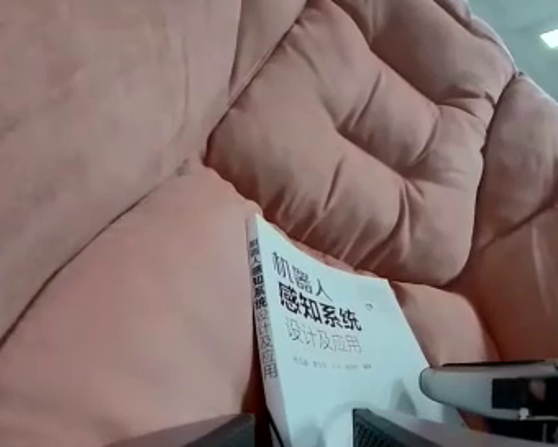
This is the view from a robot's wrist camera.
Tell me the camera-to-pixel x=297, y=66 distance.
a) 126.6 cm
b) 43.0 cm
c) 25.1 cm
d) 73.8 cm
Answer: c
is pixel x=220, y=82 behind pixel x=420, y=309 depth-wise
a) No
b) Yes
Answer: a
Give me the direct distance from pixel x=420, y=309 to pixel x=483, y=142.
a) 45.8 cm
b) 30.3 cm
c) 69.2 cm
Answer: b
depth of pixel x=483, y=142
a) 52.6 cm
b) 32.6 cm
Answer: b
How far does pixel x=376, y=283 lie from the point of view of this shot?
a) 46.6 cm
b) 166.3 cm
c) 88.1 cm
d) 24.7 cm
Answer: d
